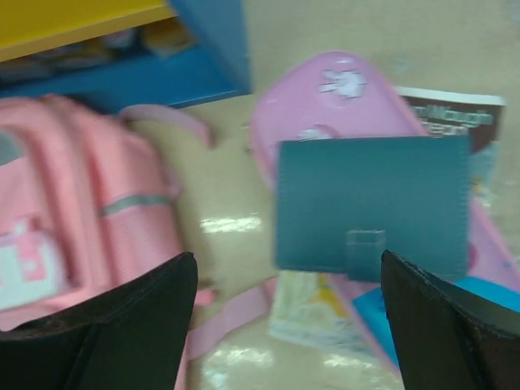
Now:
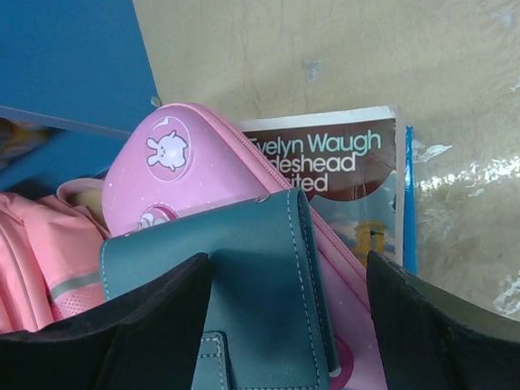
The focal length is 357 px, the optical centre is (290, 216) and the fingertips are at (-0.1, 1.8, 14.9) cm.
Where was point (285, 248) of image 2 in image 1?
[454, 174]
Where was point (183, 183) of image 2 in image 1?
[351, 112]
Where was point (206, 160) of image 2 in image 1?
[374, 98]
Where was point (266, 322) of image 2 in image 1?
[427, 224]
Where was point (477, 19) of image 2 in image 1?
out of view
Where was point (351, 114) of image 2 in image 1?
[466, 97]
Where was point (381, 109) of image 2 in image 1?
[492, 97]
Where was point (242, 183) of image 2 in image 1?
[402, 124]
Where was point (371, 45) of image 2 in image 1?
[451, 60]
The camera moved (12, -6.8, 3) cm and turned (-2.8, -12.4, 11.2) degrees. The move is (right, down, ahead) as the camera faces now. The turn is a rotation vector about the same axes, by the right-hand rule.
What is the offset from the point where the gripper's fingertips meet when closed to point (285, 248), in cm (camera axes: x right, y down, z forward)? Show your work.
Same point in image 1: (454, 174)
Lens distortion: small
Corrected for the turn = (454, 174) rotated by (2.8, 12.4, -11.2) degrees = (546, 105)
Parallax in x = 546 - 285 = 261 px
Pixels from centre = 546 - 290 = 256 px
Depth = (focal length × move right - pixels from centre × move ahead) / parallax = (357 × 12 - 256 × 3) / 261 = (4284 - 768) / 261 = 3516 / 261 = 13.5 cm
Right of the camera = (x - centre x) × depth / focal length = (285 - 290) × 13.5 / 357 = -0.2 cm
Down from the camera = (y - centre y) × depth / focal length = (248 - 216) × 13.5 / 357 = 1.2 cm
From the fingertips = (right, down, depth) - fingertips = (-0.2, 1.2, 13.5) - (-0.1, 1.8, 14.9) = (-0.1, -0.6, -1.4) cm
Would closing now pinch that exact spot? maybe
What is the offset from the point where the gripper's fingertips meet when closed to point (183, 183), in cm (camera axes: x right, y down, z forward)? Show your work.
Same point in image 1: (351, 112)
Lens distortion: small
Corrected for the turn = (351, 112) rotated by (2.8, 12.4, -11.2) degrees = (411, 68)
Parallax in x = 411 - 183 = 228 px
Pixels from centre = 411 - 290 = 121 px
Depth = (focal length × move right - pixels from centre × move ahead) / parallax = (357 × 12 - 121 × 3) / 228 = (4284 - 363) / 228 = 3921 / 228 = 17.2 cm
Right of the camera = (x - centre x) × depth / focal length = (183 - 290) × 17.2 / 357 = -5.2 cm
Down from the camera = (y - centre y) × depth / focal length = (183 - 216) × 17.2 / 357 = -1.6 cm
From the fingertips = (right, down, depth) - fingertips = (-5.2, -1.6, 17.2) - (-0.1, 1.8, 14.9) = (-5.1, -3.4, 2.3) cm
Would closing now pinch that exact spot? no
